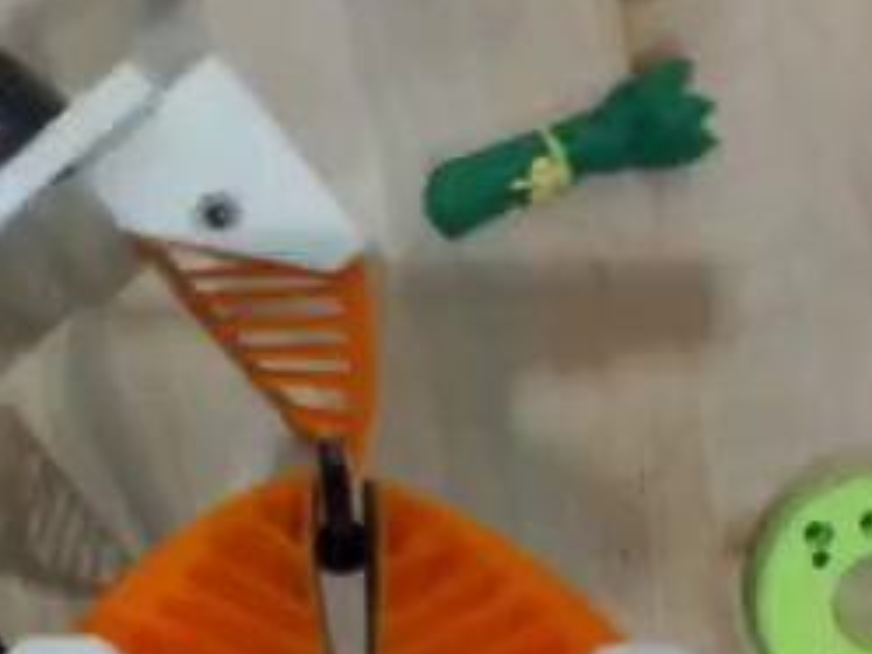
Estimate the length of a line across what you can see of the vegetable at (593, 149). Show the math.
Real span ≈ 9.7 cm
Edge pixels: (431, 227), (706, 96)
Span in the image = sqrt((706 - 431)^2 + (227 - 96)^2) = 305 px
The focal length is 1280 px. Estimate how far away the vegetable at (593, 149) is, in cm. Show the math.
Depth = focal length * real span / span in the image = 1280 * 9.7 / 305 = 40.7 cm
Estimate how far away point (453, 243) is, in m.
0.451
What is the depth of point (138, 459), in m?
0.467
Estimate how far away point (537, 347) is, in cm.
45.6
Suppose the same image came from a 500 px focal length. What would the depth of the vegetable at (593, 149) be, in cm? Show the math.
Depth = focal length * real span / span in the image = 500 * 9.7 / 305 = 15.9 cm
